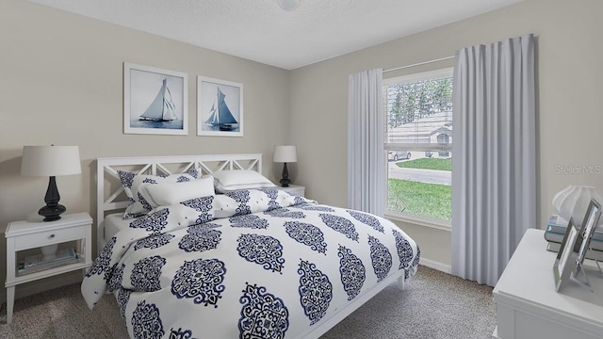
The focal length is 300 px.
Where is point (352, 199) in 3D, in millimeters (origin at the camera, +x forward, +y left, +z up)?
(3688, -640, -370)

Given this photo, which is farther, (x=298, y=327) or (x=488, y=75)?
(x=488, y=75)

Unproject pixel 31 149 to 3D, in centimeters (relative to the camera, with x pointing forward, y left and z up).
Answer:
(228, 208, 16)

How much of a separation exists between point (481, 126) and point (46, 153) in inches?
140

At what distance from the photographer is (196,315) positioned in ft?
4.04

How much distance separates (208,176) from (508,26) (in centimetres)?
307

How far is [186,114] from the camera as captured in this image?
343 centimetres

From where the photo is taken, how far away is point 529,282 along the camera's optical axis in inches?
42.6

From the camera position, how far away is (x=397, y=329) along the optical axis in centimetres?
203

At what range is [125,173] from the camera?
286cm

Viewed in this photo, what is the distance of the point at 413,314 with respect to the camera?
7.23ft

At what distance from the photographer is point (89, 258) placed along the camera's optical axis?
2459mm

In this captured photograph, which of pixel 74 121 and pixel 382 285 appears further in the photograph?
pixel 74 121

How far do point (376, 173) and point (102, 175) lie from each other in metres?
2.84

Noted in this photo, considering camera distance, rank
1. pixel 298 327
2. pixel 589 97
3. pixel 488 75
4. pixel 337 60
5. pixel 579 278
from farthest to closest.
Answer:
pixel 337 60 → pixel 488 75 → pixel 589 97 → pixel 298 327 → pixel 579 278

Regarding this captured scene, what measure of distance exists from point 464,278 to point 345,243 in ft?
5.27

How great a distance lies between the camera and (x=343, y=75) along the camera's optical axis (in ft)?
12.4

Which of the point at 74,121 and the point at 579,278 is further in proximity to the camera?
the point at 74,121

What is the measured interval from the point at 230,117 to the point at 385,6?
7.33 feet

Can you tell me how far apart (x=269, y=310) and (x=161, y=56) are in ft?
9.84

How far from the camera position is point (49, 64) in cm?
258

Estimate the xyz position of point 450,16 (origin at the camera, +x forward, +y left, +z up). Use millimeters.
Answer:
(2717, -1371, 1406)

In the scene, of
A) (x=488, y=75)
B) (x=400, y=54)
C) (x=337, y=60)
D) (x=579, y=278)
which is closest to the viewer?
(x=579, y=278)
